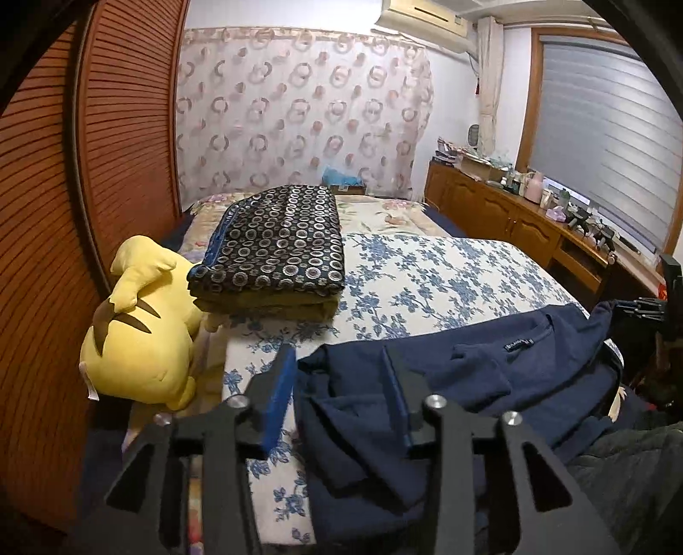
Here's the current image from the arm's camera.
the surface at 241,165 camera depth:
188.6 cm
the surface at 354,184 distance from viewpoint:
208.8 cm
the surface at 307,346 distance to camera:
28.1 cm
